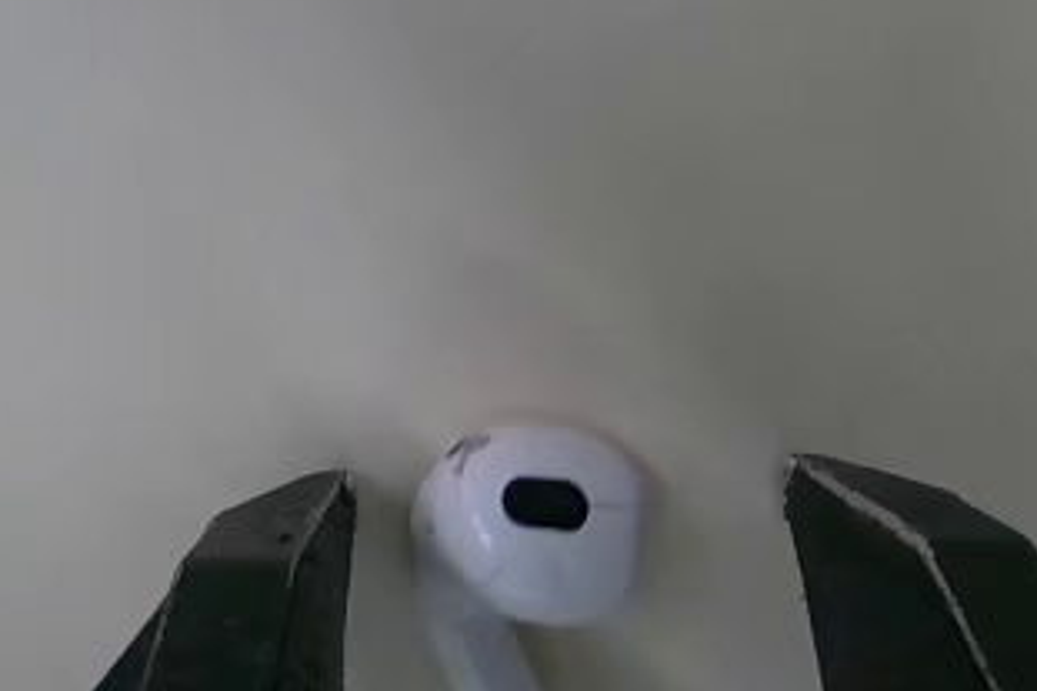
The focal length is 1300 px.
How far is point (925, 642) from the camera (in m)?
0.076
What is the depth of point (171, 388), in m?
0.105
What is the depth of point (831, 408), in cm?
9.9
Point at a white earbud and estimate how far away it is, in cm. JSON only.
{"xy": [525, 522], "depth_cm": 10.0}
